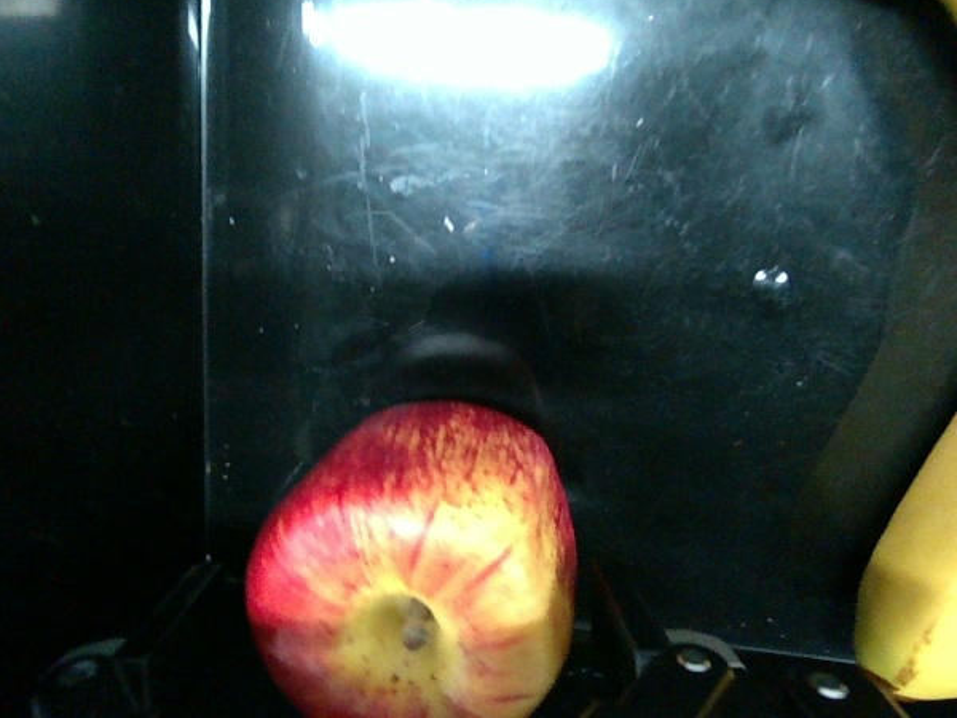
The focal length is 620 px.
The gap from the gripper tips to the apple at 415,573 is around 54 millimeters.
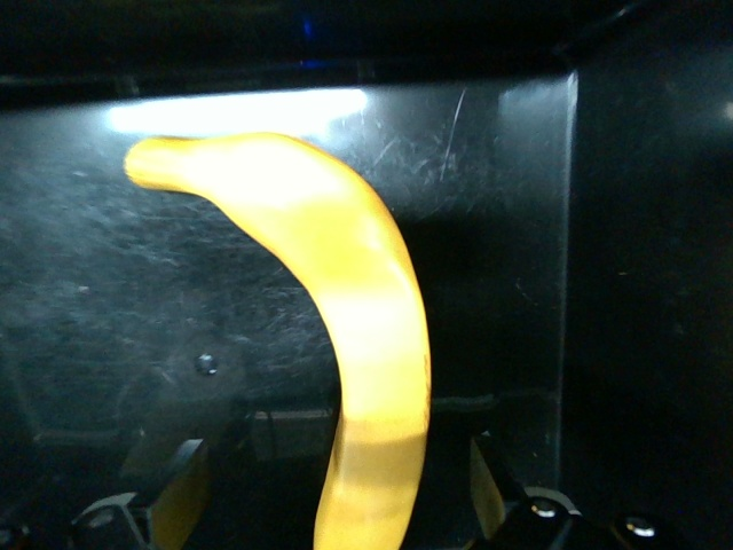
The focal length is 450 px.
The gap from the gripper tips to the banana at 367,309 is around 58 millimeters.
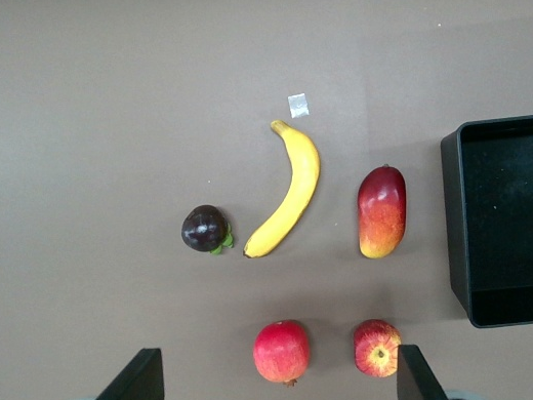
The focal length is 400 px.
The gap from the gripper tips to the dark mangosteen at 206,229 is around 369 millimeters.
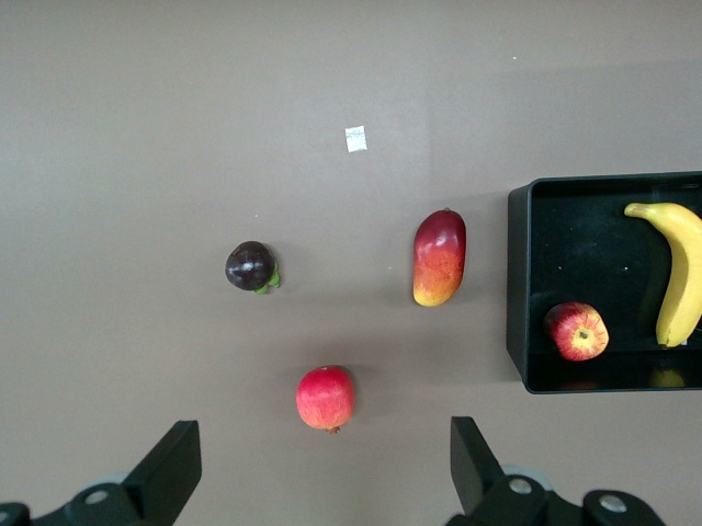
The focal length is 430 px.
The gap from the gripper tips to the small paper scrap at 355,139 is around 436 millimeters.
